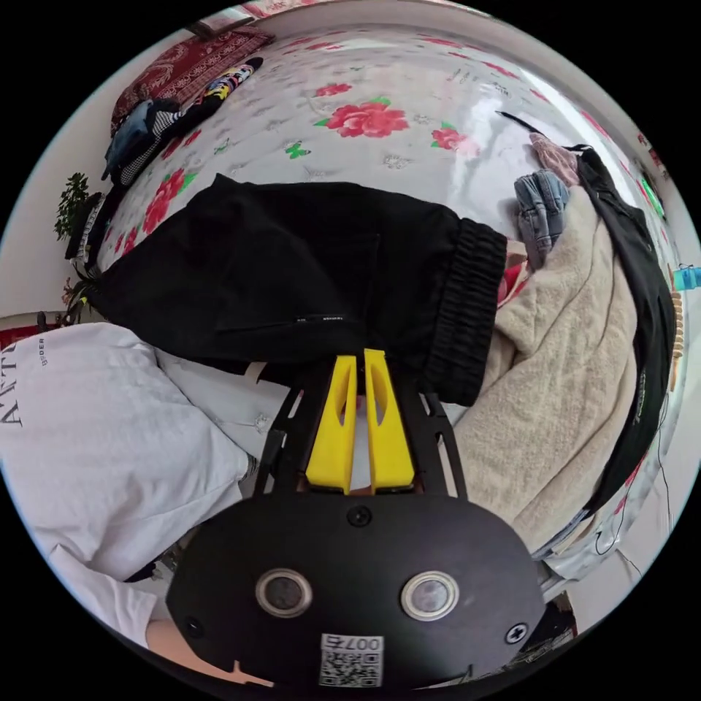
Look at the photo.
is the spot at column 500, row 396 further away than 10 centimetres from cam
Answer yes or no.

Yes

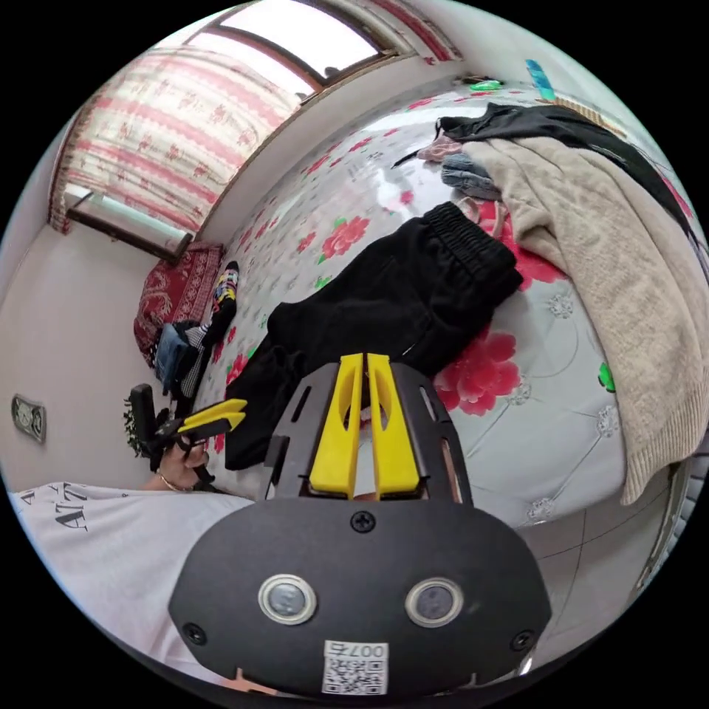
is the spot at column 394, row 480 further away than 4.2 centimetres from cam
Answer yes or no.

Yes

